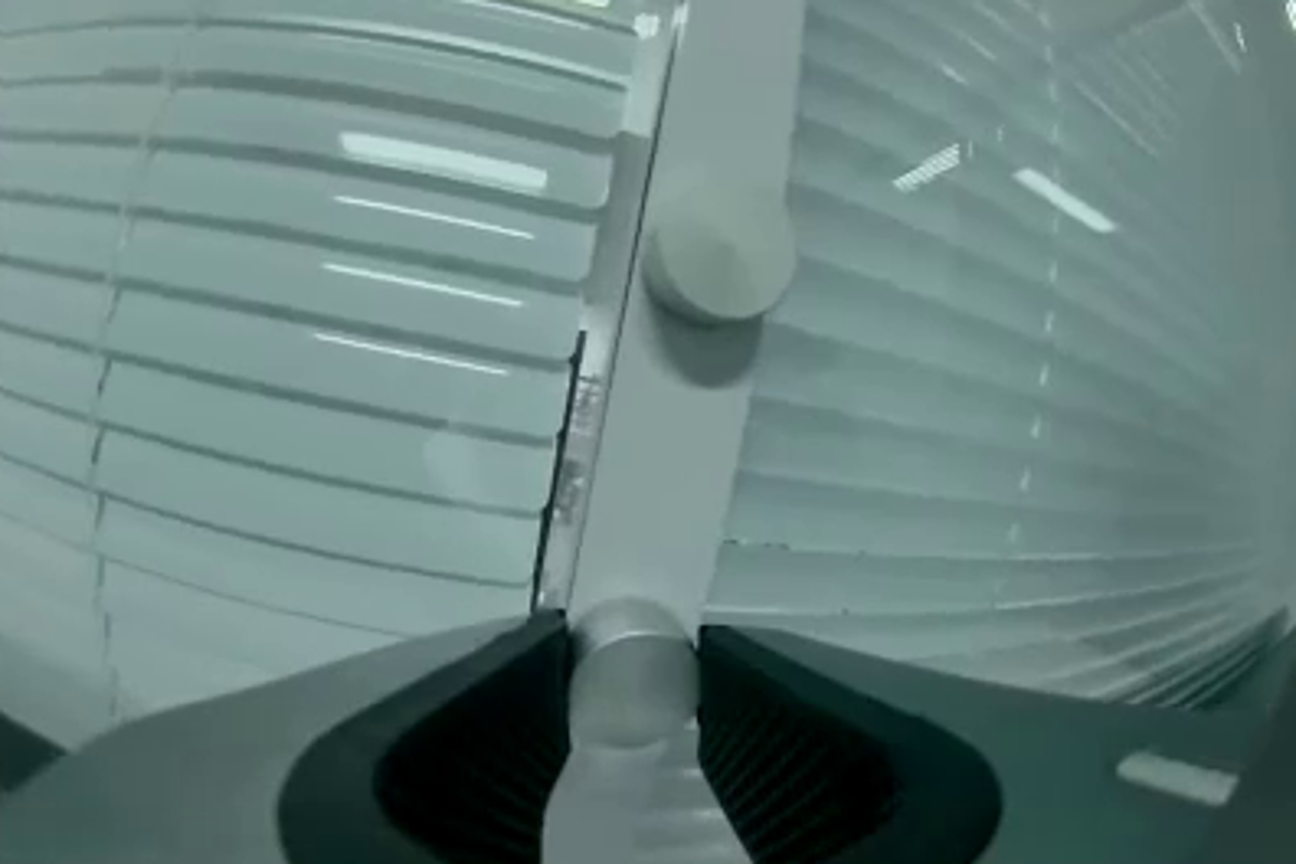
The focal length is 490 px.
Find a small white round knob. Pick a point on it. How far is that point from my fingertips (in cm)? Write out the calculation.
Where the fingertips would meet: pixel (665, 608), depth ≈ 11.0 cm
Small white round knob: pixel (721, 260), depth ≈ 10.5 cm
Forward = object depth − fingertip depth = 10.5 − 11.0 = -0.5 cm
Right of the fingertips ≈ 1.2 cm
Down from the fingertips ≈ -8.0 cm
Straight-line distance = √(forward² + right² + down²) = √((-0.5)² + 1.2² + (-8.0)²) = 8.1 cm
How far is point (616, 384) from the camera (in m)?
0.107
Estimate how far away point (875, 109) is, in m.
0.145
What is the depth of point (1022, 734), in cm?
4.3
